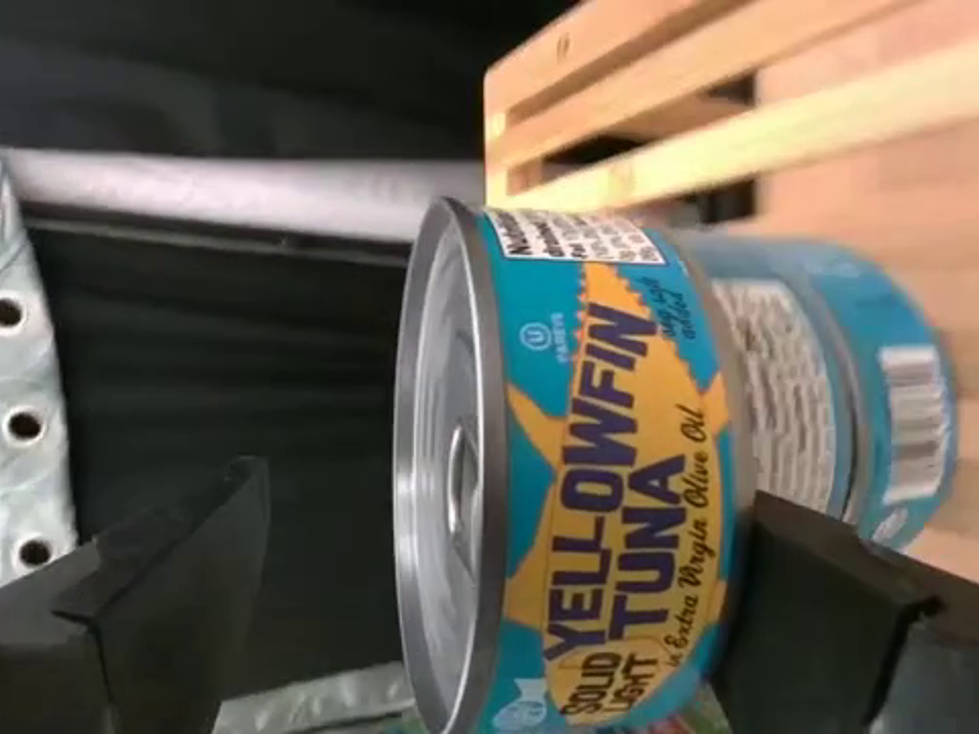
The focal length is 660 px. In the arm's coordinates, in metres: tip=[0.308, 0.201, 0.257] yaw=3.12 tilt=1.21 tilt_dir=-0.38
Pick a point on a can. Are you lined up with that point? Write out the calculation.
Can: pixel (572, 457)
Where the gripper would land if lowered straight down: (850, 457)
Error right in the image ≈ 0.029 m (measured parallel to the ground, though from here the point appears left of the landing spot)
Error up in the image ≈ 0.010 m
Image right, in the arm's axes = (cos(yaw), sin(yaw)) = (cos(3.12), sin(3.12)) = (-1.000, 0.022)
Image up, in the arm's axes = (-sin(yaw), cos(yaw)) = (-0.022, -1.000)
Move = error right * image right + error up * image up = 0.029 * (-1.000, 0.022) + 0.010 * (-0.022, -1.000) = (-0.029, -0.009) m
Goal = tip + move = (0.308, 0.201) + (-0.029, -0.009) = (0.279, 0.192) m
Distance to move = sqrt((-0.029)^2 + (-0.009)^2) = 0.030 m
Lined up (within 0.02 m)? 0.030 >= 0.02, so no
